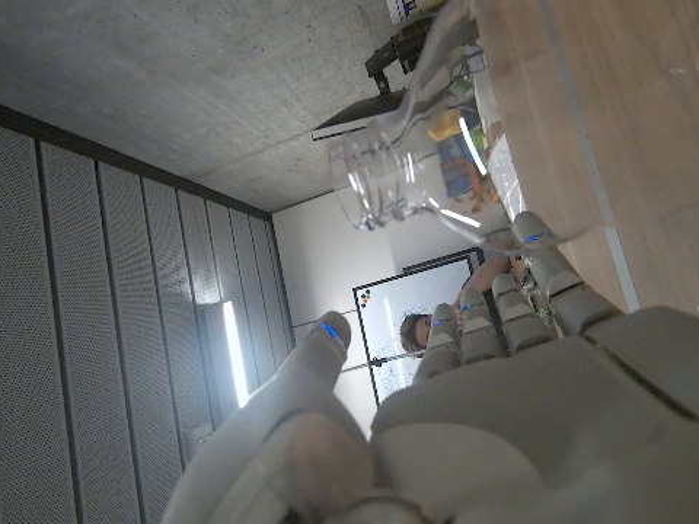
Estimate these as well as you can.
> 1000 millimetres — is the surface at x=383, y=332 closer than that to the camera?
No
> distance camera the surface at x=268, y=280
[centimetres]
Approximately 241.5 centimetres.
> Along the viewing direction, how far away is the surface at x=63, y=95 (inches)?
I'd estimate 54.3 inches.
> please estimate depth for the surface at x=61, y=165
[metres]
Roughly 1.471 metres from the viewpoint.
